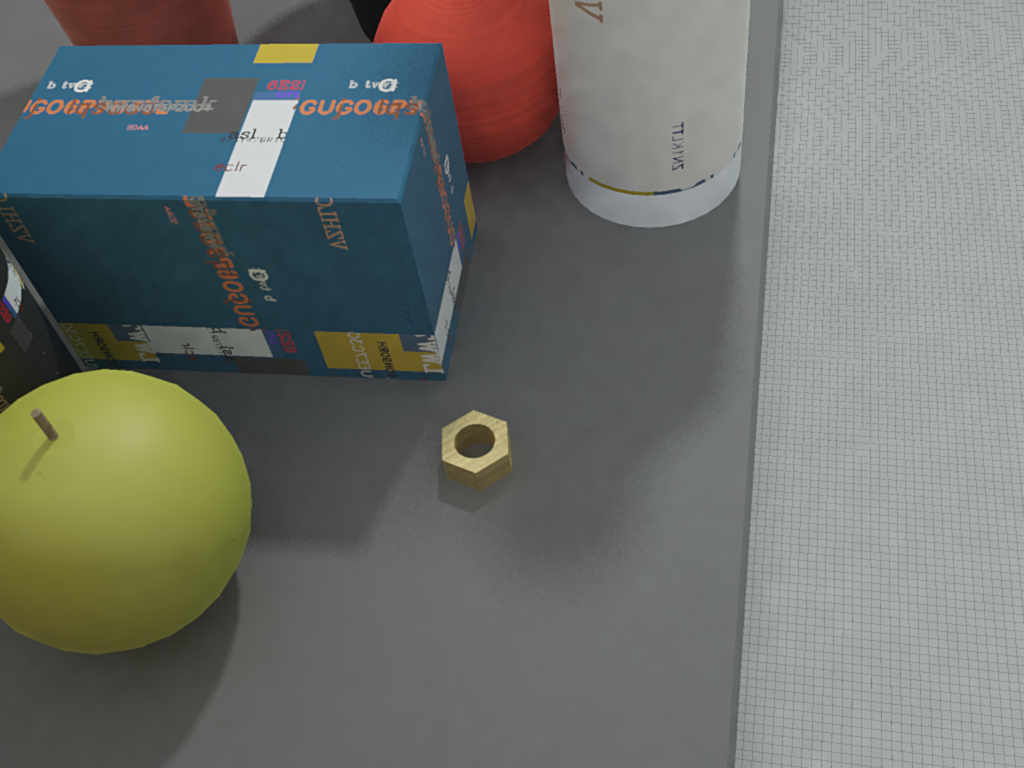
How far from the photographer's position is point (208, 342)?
1.218ft

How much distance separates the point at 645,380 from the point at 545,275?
55mm

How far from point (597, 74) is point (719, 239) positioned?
0.074 metres

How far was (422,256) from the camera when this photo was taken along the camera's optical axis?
33.5 cm

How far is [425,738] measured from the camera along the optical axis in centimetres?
30.3

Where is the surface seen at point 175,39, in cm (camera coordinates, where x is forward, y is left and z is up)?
(43.5, 12.4, 12.7)

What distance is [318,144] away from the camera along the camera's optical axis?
12.83 inches

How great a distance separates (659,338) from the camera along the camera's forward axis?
373 mm

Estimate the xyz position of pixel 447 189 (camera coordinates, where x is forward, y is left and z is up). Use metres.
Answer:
(0.362, 0.020, 0.060)

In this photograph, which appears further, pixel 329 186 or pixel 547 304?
pixel 547 304

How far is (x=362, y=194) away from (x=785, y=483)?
2.943 ft

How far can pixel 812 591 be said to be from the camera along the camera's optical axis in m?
1.072

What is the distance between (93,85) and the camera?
353 mm

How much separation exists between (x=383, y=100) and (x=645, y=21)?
78 millimetres

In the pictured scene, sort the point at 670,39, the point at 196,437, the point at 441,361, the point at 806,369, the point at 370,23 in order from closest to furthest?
the point at 196,437 → the point at 670,39 → the point at 441,361 → the point at 370,23 → the point at 806,369

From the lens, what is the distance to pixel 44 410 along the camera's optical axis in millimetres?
294

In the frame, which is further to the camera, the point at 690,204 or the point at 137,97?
the point at 690,204

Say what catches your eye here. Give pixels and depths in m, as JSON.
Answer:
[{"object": "box", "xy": [245, 207], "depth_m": 0.319}]
